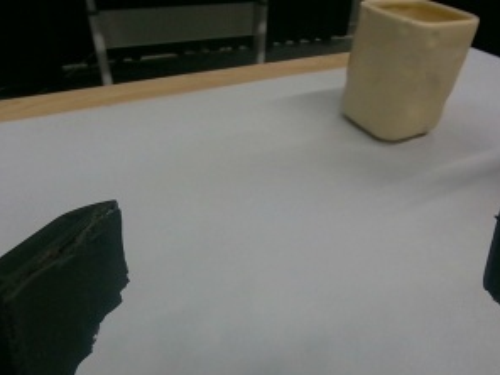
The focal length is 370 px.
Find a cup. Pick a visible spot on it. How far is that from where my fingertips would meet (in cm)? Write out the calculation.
Where the fingertips would meet: at (301, 227), depth: about 11.4 cm
Cup: at (416, 32), depth: about 28.9 cm
Ahead = object depth - fingertip depth = 28.9 - 11.4 = 17.5 cm
Right of the fingertips: about 10.6 cm
Down from the fingertips: about -14.2 cm
Total distance = sqrt(ahead^2 + right^2 + down^2) = sqrt(17.5^2 + 10.6^2 + (-14.2)^2) = 24.9 cm
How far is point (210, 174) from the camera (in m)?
0.300
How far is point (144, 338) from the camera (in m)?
0.189
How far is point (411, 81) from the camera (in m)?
0.313
